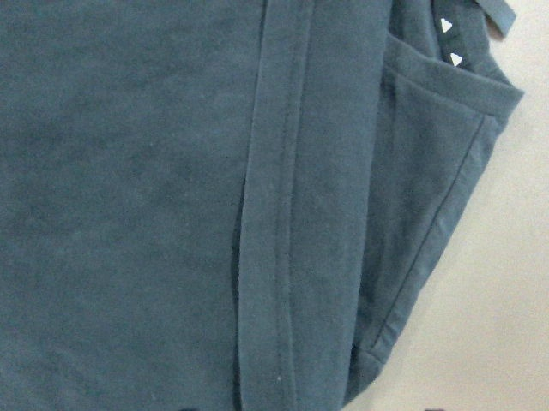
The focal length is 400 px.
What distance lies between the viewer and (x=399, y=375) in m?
0.189

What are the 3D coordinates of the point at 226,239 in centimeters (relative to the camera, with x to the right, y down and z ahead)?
(-2.2, 1.5, 17.3)

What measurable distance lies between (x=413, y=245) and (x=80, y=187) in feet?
0.488

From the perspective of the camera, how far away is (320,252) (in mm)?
171

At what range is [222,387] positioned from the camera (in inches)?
6.42

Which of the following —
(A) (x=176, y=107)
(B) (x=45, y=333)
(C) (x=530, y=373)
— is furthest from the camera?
(C) (x=530, y=373)

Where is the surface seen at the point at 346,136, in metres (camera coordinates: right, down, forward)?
(0.033, -0.031, 0.183)

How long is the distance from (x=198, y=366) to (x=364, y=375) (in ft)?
0.240

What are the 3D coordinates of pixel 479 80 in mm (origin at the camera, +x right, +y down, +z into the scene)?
(95, -58, 185)

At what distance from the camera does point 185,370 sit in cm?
16.2

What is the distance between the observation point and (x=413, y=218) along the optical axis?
18.5cm

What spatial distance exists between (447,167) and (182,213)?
12.3 cm

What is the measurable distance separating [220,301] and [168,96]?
9.3 cm

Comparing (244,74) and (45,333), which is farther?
(244,74)

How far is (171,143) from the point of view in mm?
174

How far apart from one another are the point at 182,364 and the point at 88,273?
53mm

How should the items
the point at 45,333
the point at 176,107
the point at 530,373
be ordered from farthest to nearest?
the point at 530,373
the point at 176,107
the point at 45,333

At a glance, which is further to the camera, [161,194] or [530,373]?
[530,373]

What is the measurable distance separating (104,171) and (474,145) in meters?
0.167

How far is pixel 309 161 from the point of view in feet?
0.585

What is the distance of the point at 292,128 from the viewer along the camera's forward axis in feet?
0.590

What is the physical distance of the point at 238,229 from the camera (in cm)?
17.3
